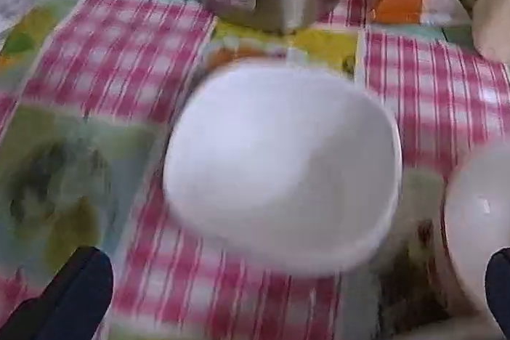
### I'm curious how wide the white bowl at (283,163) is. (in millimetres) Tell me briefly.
About 111 millimetres across.

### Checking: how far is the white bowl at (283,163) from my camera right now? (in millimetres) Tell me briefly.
268 millimetres or so.

